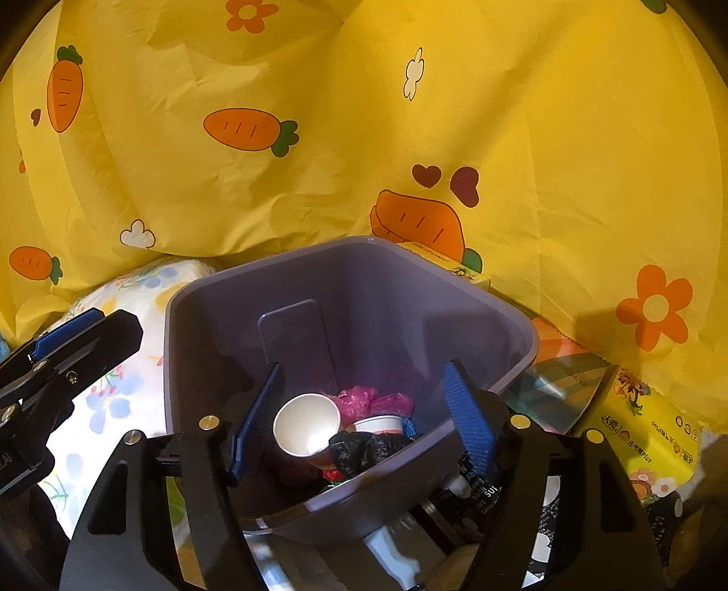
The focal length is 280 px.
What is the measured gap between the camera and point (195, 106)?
0.328 m

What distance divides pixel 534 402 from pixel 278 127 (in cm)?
53.4

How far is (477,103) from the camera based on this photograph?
0.709 feet

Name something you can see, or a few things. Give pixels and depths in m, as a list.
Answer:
- grey bin (477, 292): 0.214 m
- black bag (364, 447): 0.233 m
- paper cup (305, 425): 0.254 m

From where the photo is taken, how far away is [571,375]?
20.4 cm

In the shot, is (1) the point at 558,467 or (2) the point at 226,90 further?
(2) the point at 226,90

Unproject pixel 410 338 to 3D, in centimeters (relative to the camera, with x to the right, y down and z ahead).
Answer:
(5.4, 4.4, 30.6)

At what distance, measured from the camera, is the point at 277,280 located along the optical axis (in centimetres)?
28.7

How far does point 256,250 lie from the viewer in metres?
0.500

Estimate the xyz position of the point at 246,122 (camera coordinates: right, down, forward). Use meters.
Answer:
(-0.194, -0.295, 0.376)

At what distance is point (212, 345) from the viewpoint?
263 millimetres

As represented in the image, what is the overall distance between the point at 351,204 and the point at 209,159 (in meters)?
0.277

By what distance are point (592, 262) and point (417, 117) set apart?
247 millimetres

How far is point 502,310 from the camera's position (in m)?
0.194

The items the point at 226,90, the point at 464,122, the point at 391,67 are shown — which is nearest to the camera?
the point at 464,122

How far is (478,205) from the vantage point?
0.302 meters

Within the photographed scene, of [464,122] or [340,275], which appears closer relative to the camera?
[464,122]

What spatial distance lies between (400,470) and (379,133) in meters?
0.401
